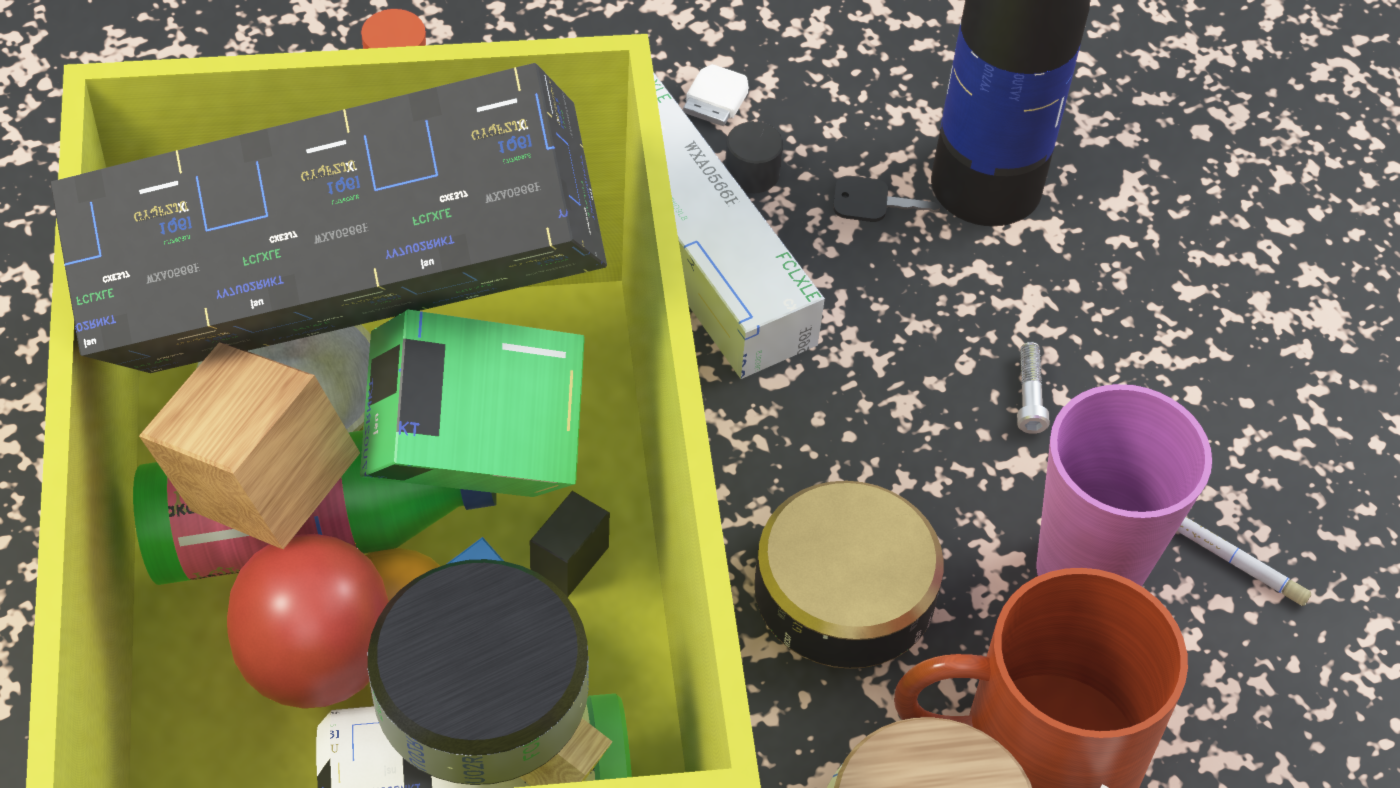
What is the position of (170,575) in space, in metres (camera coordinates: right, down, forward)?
(-0.231, 0.079, 1.012)

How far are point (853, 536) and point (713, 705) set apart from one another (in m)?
0.194

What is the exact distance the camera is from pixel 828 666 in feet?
3.481

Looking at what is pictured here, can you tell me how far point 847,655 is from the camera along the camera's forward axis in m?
1.047

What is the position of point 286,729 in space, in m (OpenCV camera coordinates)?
(-0.183, 0.148, 1.026)

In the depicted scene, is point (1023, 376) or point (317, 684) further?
point (1023, 376)

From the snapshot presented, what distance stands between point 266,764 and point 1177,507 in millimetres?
412

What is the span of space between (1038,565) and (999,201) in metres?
0.214

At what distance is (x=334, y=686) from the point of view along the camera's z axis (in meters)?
0.946

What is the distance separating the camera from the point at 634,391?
1143mm

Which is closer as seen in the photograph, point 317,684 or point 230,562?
point 317,684

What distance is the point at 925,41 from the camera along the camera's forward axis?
4.262 ft

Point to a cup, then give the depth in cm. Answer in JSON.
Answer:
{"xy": [1122, 471], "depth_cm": 107.5}

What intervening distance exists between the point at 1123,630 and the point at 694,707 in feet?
0.640

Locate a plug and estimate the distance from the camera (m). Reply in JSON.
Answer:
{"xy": [716, 94], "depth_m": 1.255}

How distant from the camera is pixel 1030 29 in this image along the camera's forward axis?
43.56 inches

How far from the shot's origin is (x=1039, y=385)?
3.763ft

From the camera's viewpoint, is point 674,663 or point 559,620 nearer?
point 559,620

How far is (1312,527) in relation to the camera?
1.119m
